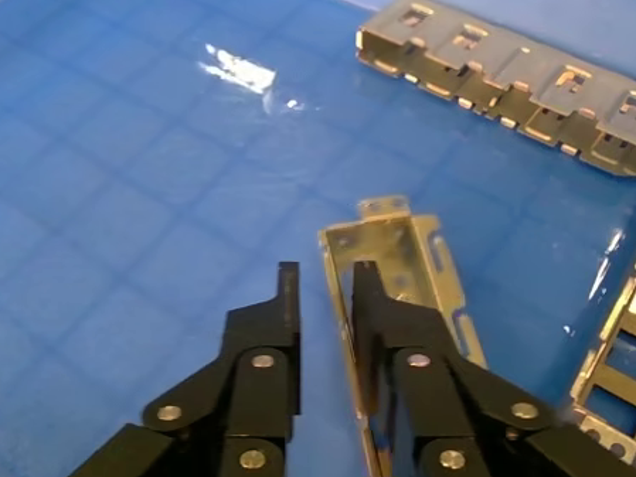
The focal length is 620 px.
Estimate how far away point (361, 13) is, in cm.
26.7
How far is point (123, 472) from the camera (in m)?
0.09
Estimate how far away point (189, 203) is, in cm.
21.9
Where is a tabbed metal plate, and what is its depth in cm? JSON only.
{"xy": [580, 108], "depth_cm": 21.2}
